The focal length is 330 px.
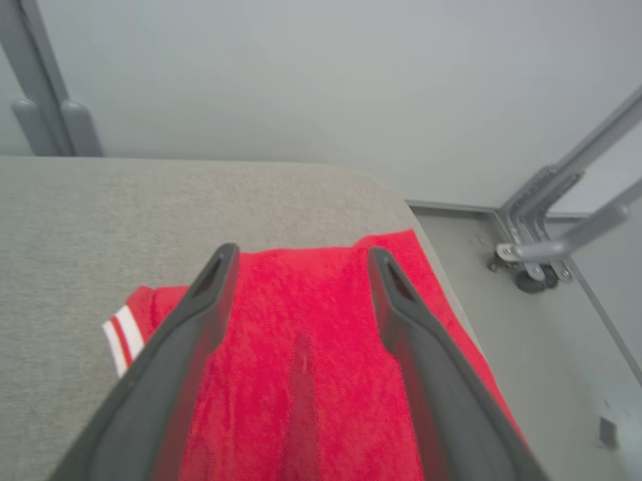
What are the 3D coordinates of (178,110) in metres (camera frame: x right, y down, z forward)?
(-0.242, -0.222, 0.541)

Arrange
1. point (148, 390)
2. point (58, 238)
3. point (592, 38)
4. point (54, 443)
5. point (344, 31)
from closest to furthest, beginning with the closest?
point (148, 390) → point (54, 443) → point (58, 238) → point (344, 31) → point (592, 38)

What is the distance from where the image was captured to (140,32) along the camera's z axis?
430 mm

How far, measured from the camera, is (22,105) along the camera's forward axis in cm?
47.2

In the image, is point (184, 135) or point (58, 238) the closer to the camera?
point (58, 238)

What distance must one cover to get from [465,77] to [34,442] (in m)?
0.751

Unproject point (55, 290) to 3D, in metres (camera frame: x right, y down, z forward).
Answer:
(-0.177, 0.034, 0.206)

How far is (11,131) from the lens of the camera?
1.639 ft

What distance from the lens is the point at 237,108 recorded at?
0.561 m

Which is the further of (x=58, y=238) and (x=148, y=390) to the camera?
(x=58, y=238)

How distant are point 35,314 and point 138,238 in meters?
0.082

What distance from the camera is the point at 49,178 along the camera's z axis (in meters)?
0.263

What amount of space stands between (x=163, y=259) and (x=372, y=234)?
0.189 m

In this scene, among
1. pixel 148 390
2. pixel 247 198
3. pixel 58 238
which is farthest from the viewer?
pixel 247 198

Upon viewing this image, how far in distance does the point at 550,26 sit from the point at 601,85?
261 millimetres

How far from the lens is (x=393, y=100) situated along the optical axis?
0.623m

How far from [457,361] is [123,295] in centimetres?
22.2

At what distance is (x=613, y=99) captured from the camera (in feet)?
2.476

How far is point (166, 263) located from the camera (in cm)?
24.1

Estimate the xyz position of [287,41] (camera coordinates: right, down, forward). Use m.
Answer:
(-0.050, -0.303, 0.489)

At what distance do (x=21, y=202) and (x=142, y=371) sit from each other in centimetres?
27.3

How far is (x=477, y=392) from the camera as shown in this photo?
6.5 centimetres

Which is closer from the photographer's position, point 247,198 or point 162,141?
point 247,198
